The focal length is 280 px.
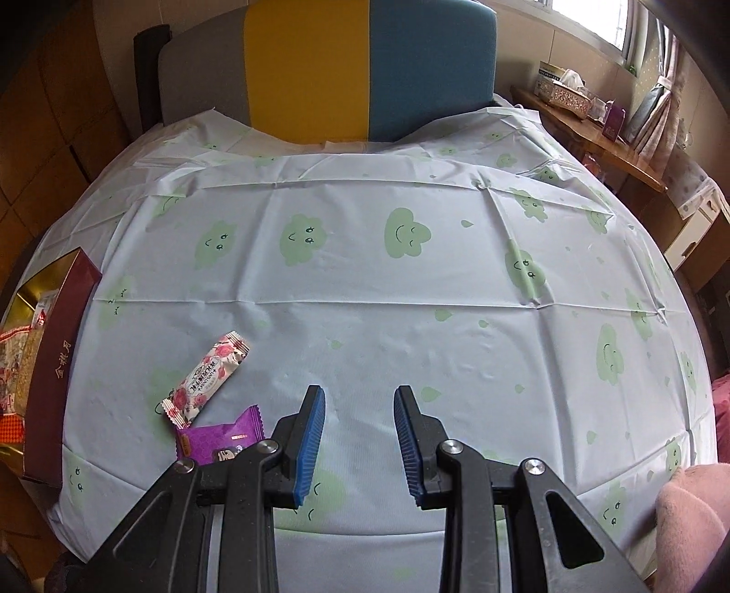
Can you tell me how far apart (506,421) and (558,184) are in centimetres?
44.6

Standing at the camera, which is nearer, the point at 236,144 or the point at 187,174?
the point at 187,174

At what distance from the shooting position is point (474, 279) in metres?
0.229

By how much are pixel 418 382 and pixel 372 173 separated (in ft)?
0.828

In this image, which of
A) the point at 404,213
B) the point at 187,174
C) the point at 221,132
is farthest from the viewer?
the point at 221,132

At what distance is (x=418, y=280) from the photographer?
22.8 cm

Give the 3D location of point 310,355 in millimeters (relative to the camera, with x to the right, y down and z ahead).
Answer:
(-35, 26, 196)

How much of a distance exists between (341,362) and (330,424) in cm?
4.4

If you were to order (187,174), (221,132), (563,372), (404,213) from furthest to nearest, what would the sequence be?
(221,132)
(187,174)
(404,213)
(563,372)

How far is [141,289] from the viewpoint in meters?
0.225

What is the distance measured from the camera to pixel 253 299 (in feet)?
0.720

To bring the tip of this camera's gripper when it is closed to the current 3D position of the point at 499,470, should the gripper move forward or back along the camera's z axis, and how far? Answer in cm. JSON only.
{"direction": "back", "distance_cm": 5.8}

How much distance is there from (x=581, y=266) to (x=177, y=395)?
40.5cm

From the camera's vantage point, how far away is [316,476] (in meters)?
0.152

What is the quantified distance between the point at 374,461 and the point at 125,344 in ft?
0.784

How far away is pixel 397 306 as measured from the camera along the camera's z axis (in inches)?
8.49

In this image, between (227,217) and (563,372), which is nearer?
(563,372)

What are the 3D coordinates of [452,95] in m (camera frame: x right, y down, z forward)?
(0.269, -0.641, 0.583)

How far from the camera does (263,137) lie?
0.657 meters

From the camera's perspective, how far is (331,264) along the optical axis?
237 millimetres

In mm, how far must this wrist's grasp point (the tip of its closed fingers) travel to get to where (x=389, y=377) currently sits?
62

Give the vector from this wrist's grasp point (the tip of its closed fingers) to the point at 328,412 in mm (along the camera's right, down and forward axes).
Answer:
(-21, 25, 46)

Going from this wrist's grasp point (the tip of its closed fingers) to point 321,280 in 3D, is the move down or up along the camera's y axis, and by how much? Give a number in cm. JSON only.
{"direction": "up", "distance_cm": 6.8}

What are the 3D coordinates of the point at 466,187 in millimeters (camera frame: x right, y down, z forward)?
(130, -158, 295)

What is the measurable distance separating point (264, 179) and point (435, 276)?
23.9 centimetres

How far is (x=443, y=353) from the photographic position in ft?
0.643

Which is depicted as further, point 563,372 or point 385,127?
point 385,127
